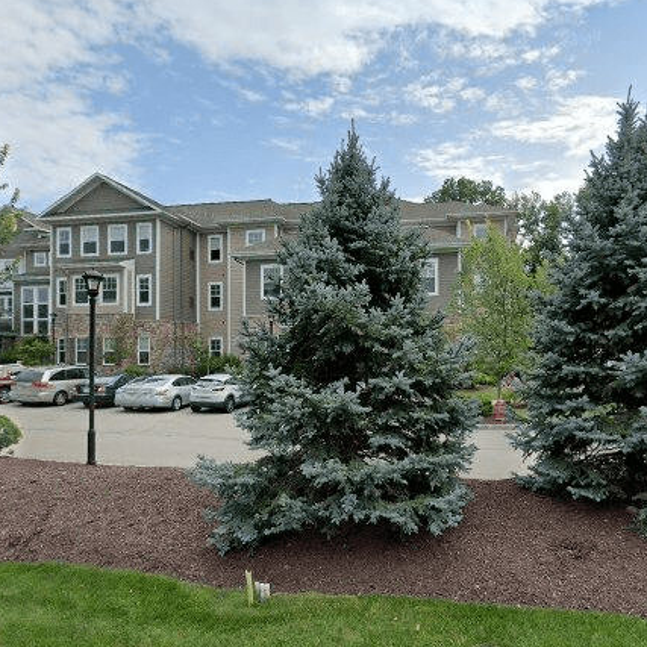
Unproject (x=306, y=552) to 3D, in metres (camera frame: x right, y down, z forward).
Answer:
(-0.13, 1.92, 4.62)

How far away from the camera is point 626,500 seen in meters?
4.83

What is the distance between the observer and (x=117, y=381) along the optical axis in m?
21.9

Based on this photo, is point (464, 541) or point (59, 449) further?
point (59, 449)

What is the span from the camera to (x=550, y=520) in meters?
4.70

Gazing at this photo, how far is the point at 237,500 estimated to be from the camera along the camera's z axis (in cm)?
464

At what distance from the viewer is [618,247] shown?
15.8 ft

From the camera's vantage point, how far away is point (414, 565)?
4.28m

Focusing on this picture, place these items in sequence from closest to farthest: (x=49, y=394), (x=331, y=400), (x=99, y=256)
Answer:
(x=331, y=400) < (x=49, y=394) < (x=99, y=256)

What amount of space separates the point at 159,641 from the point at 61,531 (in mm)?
2353

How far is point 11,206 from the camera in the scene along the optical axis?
8.55 metres

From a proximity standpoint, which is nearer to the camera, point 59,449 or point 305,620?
point 305,620

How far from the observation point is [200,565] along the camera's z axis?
4644 mm

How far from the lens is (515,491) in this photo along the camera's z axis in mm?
5472

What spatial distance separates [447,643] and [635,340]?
316 cm

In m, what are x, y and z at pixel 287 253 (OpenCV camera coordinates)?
(-0.30, -0.60, 4.99)

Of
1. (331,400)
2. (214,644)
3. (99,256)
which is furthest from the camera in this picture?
(99,256)

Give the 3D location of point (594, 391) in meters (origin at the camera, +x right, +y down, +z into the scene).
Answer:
(2.53, 0.63, 4.98)

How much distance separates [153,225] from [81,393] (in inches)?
468

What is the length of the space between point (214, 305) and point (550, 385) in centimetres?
2889

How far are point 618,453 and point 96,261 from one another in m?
31.1

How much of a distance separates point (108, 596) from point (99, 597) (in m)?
0.06

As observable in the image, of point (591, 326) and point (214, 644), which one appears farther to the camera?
point (591, 326)
